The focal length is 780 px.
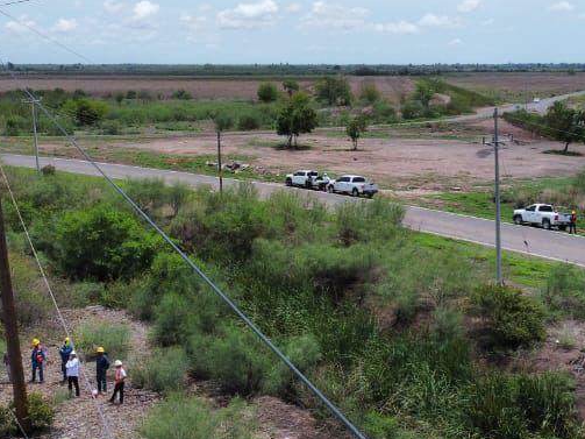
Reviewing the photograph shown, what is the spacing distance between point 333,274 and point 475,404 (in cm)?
1073

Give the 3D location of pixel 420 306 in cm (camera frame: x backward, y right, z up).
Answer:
(-2834, 470, -317)

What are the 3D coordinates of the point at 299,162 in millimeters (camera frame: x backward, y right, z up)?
(-69555, 731, 5108)

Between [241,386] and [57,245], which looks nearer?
[241,386]

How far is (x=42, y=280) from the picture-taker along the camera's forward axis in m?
30.8

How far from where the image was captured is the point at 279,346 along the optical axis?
79.7 feet

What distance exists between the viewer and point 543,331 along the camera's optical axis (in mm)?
25465

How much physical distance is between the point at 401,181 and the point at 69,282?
32.7 meters

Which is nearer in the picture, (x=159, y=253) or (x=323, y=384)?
(x=323, y=384)

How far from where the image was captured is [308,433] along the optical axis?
67.3 ft

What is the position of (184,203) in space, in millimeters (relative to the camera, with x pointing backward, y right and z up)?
(-42609, -5708, 912)

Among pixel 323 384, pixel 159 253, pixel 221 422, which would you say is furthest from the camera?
pixel 159 253

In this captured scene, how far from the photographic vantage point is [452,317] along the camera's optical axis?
1037 inches

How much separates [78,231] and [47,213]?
800 cm

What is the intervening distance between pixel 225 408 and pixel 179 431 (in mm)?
4326

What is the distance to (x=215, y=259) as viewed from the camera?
3598cm

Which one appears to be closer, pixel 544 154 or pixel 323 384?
pixel 323 384

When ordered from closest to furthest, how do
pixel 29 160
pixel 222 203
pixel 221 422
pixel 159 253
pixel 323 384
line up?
pixel 221 422, pixel 323 384, pixel 159 253, pixel 222 203, pixel 29 160

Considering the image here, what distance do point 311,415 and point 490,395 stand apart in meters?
4.92

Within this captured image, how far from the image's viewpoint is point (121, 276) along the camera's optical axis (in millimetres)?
33488

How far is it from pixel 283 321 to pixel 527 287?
9.76 m

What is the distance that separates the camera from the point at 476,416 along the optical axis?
20.9 m

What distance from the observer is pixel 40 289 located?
29703mm
